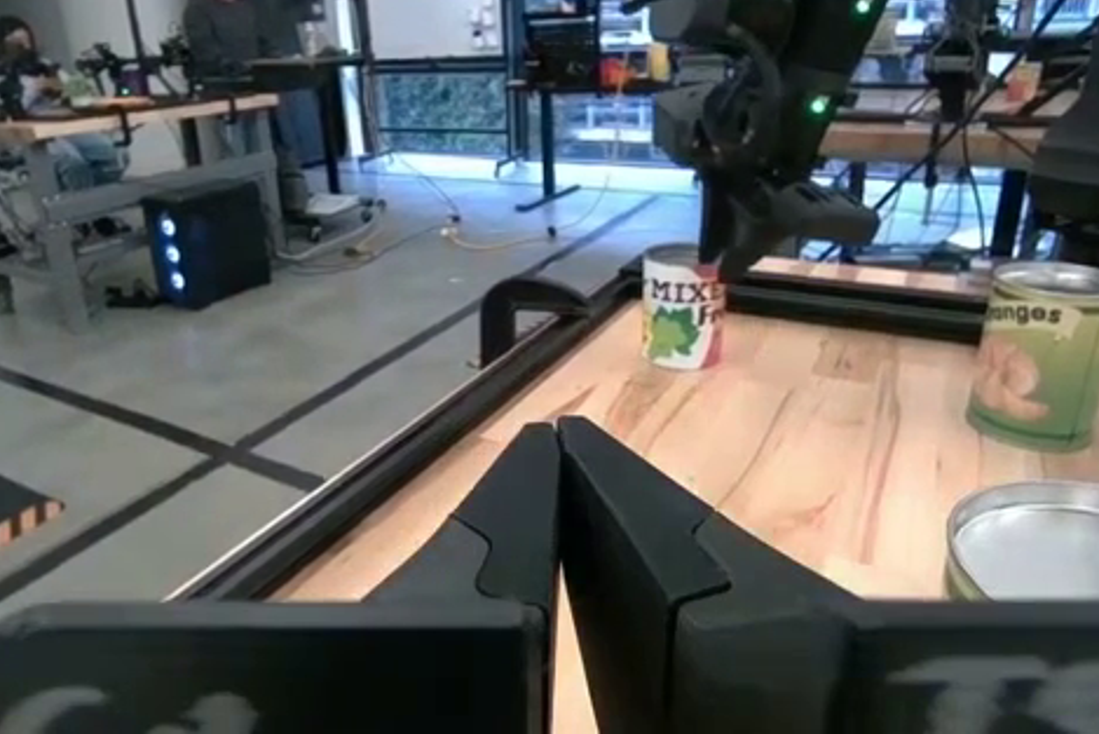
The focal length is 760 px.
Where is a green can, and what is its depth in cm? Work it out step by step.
Position in the image: (1053, 324)
Opposite edges: (1030, 445), (1067, 264)
Size in pixels = sqrt((1067 - 1030)^2 + (445 - 264)^2) = 185 px
Physical size: about 11.1 cm
Distance from the camera = focal length * physical size / size in pixels = 760 * 11.1 / 185 = 45.6 cm
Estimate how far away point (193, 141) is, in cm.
385.3
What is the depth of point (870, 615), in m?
0.035
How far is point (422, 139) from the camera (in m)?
5.715
